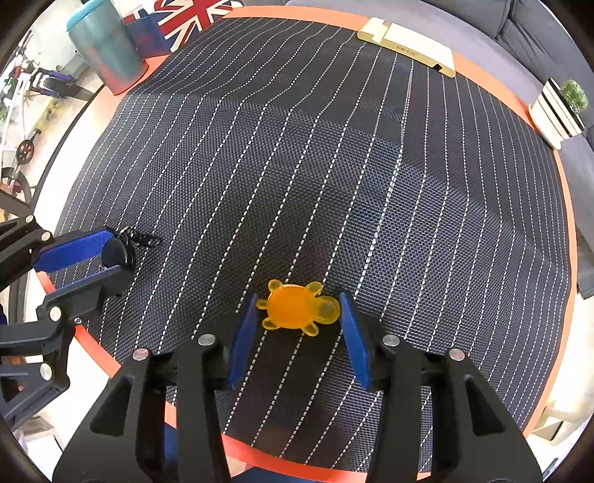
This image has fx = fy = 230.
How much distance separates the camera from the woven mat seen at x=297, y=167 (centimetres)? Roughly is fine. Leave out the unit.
14
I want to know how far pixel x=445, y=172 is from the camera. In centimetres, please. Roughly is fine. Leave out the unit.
14
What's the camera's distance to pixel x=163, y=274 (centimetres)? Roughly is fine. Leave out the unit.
13
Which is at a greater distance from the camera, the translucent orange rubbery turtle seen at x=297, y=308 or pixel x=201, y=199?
pixel x=201, y=199
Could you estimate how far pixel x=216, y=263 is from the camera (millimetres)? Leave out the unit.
133
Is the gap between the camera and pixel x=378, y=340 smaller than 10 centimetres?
yes
